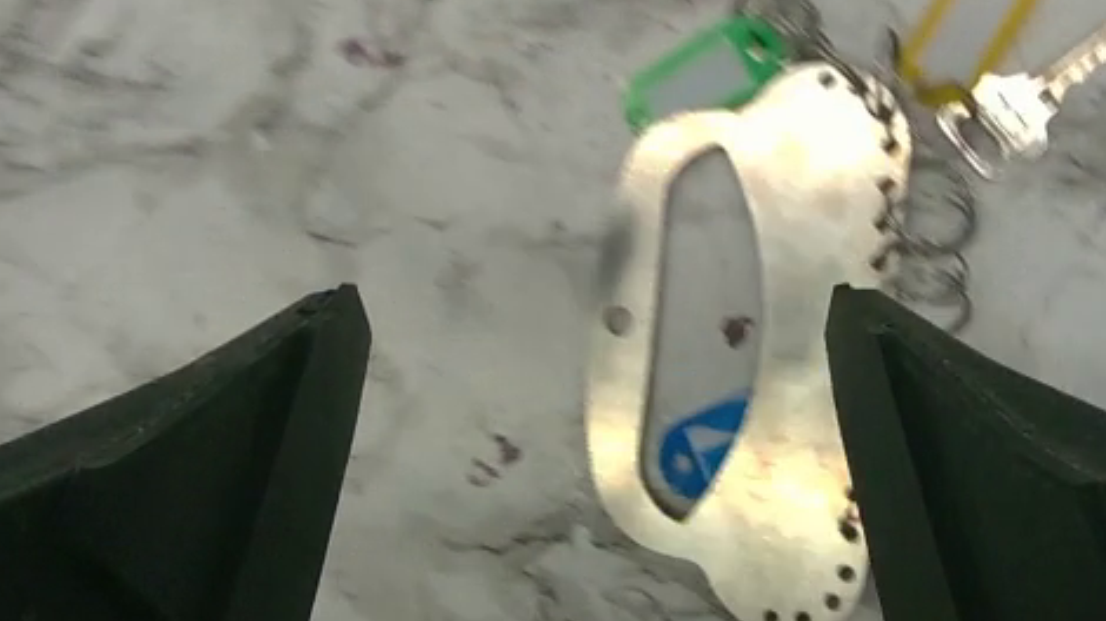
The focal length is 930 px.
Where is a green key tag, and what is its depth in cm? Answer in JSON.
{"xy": [697, 71], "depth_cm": 26.2}
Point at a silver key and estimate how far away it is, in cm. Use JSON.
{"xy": [1045, 95], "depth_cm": 23.4}
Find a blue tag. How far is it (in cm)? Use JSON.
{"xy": [697, 452], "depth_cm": 25.7}
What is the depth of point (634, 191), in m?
0.27
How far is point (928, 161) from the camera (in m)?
0.24
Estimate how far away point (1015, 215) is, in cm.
23.5
